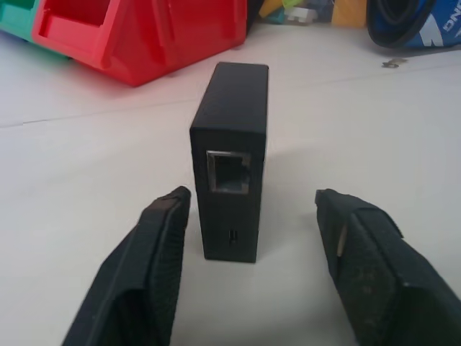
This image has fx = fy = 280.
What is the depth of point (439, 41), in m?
0.246
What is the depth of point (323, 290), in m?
0.093
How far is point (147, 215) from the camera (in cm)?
8.1
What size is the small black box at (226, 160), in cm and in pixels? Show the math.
Real span: about 7.5 cm
Edges: (222, 260), (231, 63)
Span in pixels = sqrt((231 - 222)^2 + (260 - 63)^2) = 197 px
